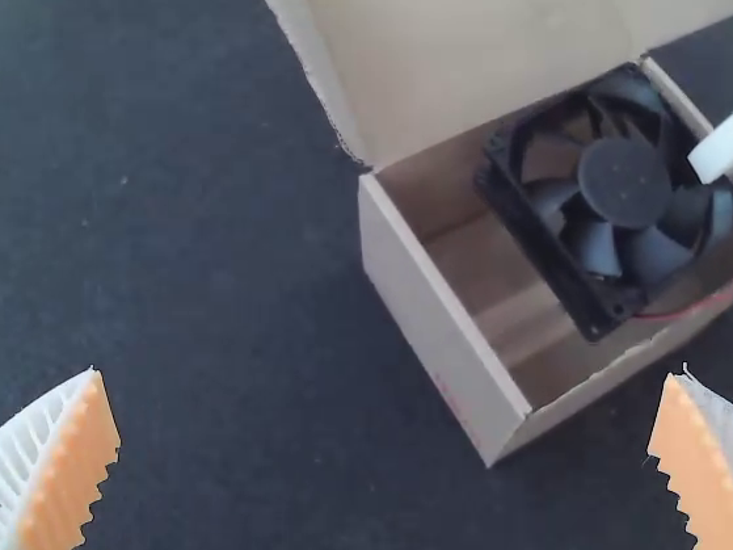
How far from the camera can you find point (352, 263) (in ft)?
1.301

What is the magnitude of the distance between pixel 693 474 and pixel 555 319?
0.909ft

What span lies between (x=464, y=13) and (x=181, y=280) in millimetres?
207

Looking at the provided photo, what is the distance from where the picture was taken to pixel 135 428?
0.352 meters

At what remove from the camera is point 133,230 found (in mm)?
406

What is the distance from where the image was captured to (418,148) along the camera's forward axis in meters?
0.318

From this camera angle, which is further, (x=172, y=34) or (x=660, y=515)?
(x=172, y=34)

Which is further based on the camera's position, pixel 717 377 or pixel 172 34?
pixel 172 34

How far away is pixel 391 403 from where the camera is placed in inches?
14.17

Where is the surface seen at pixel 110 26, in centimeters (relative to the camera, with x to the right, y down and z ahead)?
(-19.6, -18.8, 48.9)

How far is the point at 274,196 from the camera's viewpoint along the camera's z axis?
0.416m

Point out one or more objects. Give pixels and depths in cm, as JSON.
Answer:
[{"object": "box", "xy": [437, 319], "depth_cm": 30.7}, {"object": "fan", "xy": [619, 194], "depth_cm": 28.7}]

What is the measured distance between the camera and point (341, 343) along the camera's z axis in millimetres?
375

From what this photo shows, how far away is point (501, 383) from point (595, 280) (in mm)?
64

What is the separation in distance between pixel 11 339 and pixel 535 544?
12.17 inches

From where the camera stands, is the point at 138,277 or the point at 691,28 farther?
the point at 138,277

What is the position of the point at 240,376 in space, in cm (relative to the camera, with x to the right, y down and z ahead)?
(-6.5, 5.2, 36.6)

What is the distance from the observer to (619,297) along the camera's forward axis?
29.1cm
